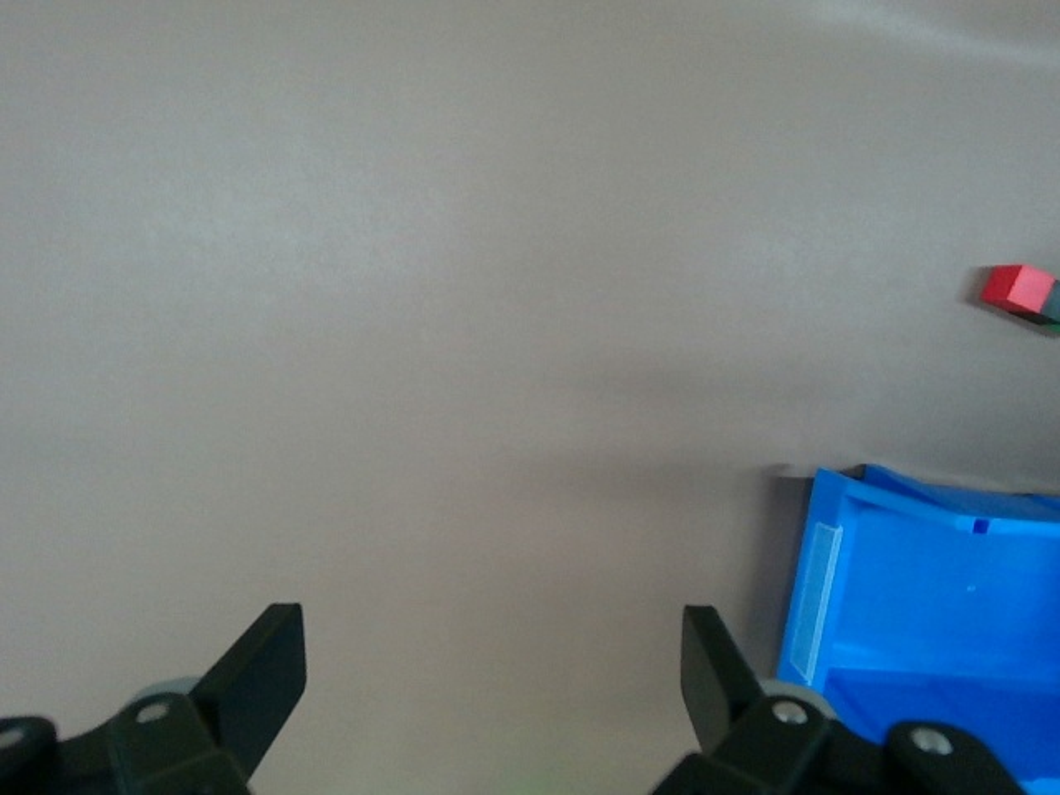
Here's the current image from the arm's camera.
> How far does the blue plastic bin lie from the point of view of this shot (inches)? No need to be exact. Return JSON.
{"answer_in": 26}
